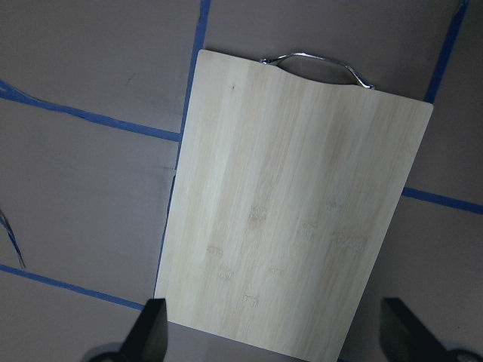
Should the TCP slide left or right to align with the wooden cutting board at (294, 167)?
right
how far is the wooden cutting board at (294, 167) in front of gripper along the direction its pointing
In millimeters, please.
~224 millimeters
